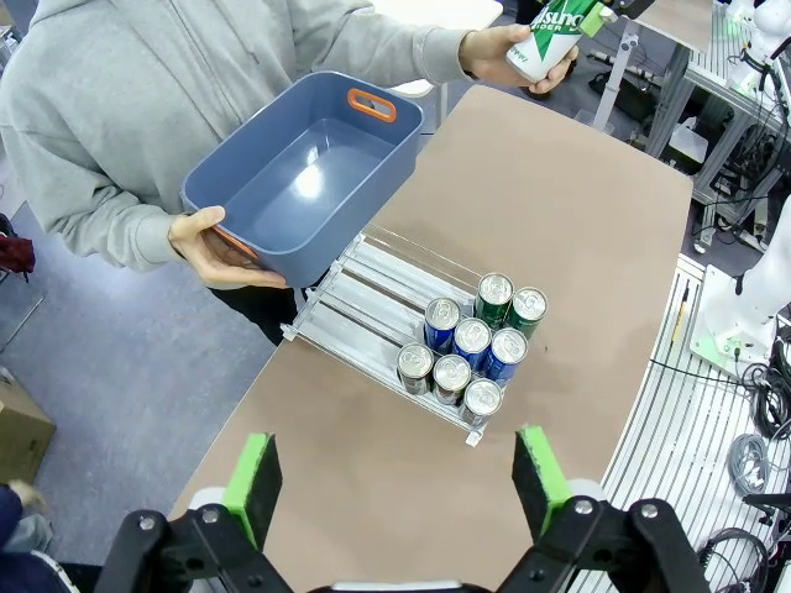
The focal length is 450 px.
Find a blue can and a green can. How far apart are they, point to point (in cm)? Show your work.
Blue can: pixel (509, 342), depth ~ 59.6 cm
Green can: pixel (496, 289), depth ~ 63.2 cm
Gap in the image plane ~ 7.4 cm
Depth gap = 63.2 - 59.6 = 3.6 cm
Distance = sqrt(gap in the image plane**2 + depth gap**2) = sqrt(7.4**2 + 3.6**2) = 8.2 cm
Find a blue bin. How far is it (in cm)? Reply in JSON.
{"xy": [303, 176], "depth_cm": 61.4}
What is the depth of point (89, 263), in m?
1.952
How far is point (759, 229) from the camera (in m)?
1.752
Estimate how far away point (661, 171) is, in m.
0.887
